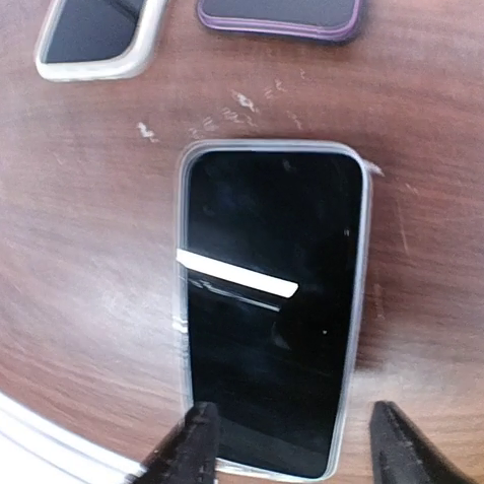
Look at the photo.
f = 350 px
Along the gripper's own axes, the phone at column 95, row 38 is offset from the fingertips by 10.0 centimetres left, 12.6 centimetres up and 10.1 centimetres forward.
